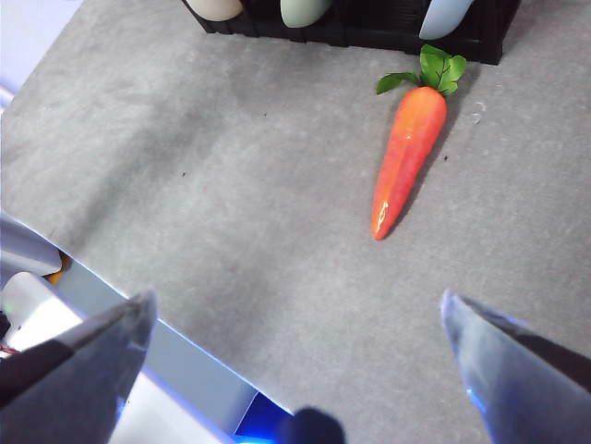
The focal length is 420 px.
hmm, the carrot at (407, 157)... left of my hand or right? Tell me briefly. Right, that's it.
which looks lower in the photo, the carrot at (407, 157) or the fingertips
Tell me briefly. The fingertips are lower in the photo.
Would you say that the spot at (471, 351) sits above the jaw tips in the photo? No.
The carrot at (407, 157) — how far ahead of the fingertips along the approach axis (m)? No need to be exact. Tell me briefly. 0.24 m from the fingertips.
